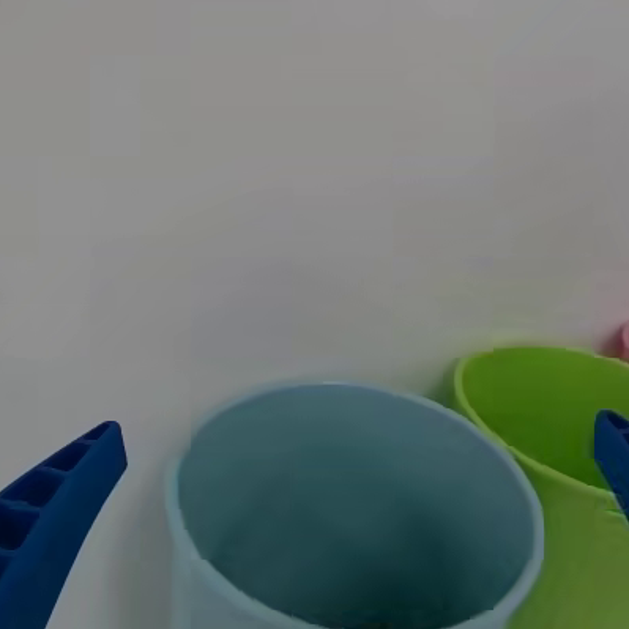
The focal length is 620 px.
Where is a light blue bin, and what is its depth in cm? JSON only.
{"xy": [319, 569], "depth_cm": 37.1}
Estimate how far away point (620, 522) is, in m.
0.297
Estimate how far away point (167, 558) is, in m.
0.344
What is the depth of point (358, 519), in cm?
35.9
